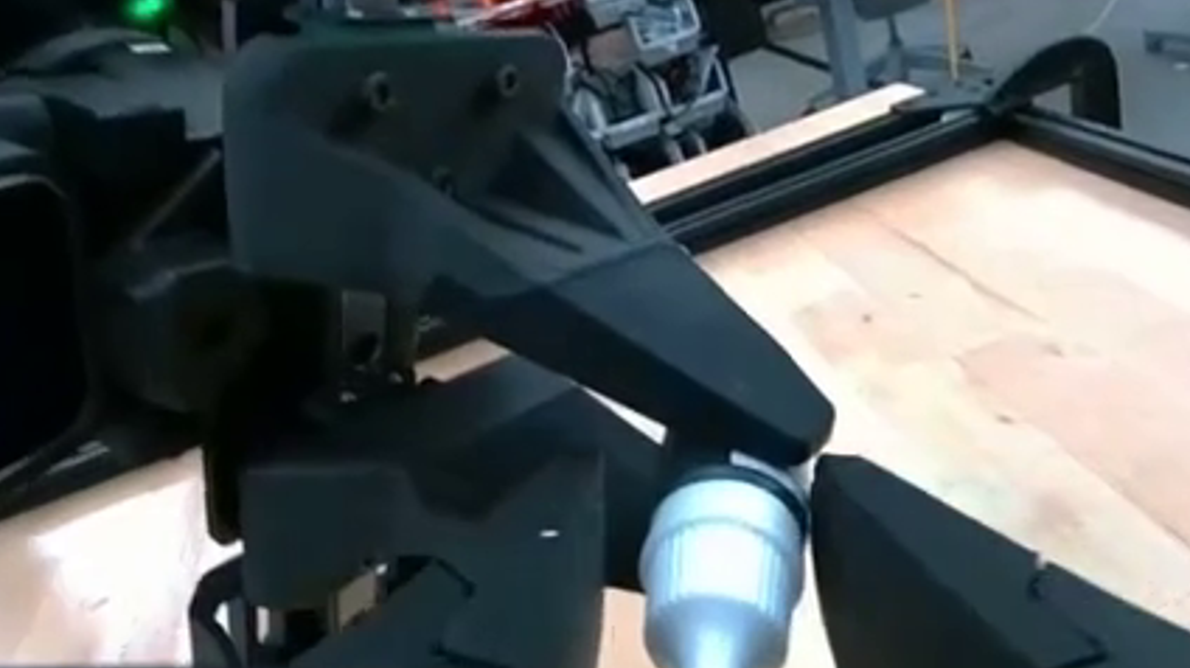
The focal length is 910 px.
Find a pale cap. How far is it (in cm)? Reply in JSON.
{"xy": [717, 554], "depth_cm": 9.6}
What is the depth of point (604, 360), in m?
0.113
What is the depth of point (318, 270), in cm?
11.8
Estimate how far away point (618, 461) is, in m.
0.138
